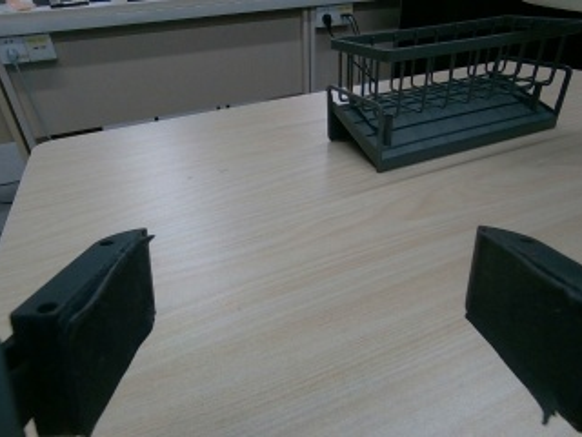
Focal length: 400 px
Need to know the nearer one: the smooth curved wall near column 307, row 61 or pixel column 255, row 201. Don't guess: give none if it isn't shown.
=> none
